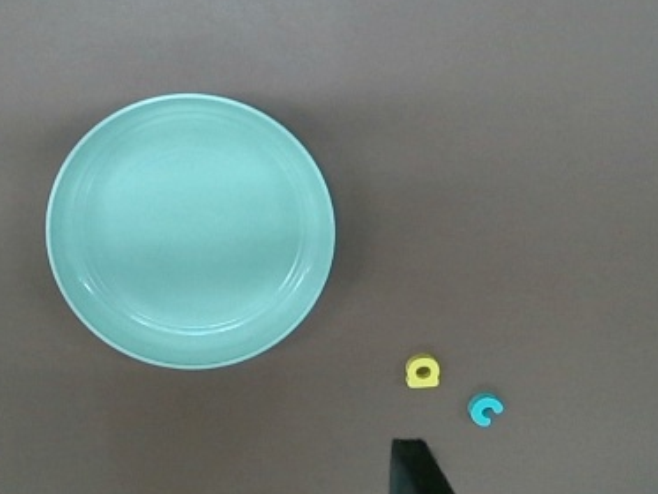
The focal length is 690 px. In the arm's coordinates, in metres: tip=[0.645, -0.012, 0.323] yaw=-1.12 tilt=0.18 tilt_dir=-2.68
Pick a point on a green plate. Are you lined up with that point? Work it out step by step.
Green plate: at (191, 219)
Spot straight below the gripper: (218, 161)
Gap right in the picture: about -0.020 m
Gap up in the picture: about -0.042 m
Picture right, in the arm's axes = (cos(yaw), sin(yaw)) = (cos(-1.12), sin(-1.12)) = (0.436, -0.900)
Picture up, in the arm's axes = (-sin(yaw), cos(yaw)) = (0.900, 0.436)
Move = gap right * picture right + gap up * picture up = -0.020 * (0.436, -0.900) + (-0.042) * (0.900, 0.436) = (-0.047, 0.000) m
Goal = tip + move = (0.645, -0.012) + (-0.047, 0.000) = (0.598, -0.012) m
Length of the move = sqrt((-0.047)^2 + 0.000^2) = 0.047 m
Lined up (within 0.02 m)? 0.047 >= 0.02, so no
